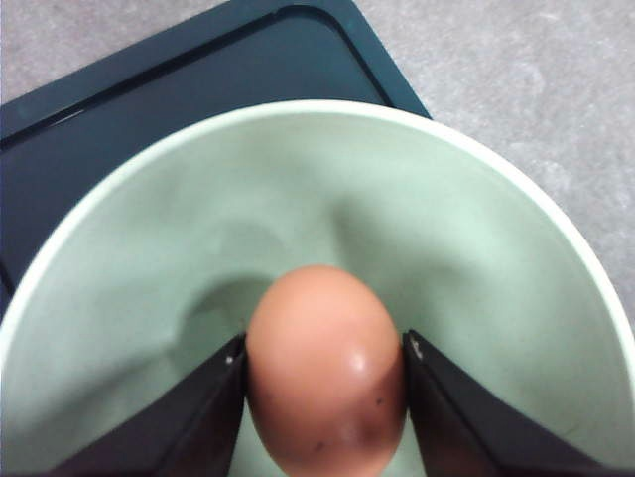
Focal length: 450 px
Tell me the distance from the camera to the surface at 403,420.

about 0.111 m

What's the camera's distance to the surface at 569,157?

about 0.175 m

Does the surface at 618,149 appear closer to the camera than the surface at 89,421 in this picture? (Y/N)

N

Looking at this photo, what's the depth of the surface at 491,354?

about 0.127 m

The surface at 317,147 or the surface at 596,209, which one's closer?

the surface at 317,147

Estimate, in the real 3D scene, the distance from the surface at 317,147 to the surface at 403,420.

about 0.070 m

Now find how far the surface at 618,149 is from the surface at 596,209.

about 0.027 m

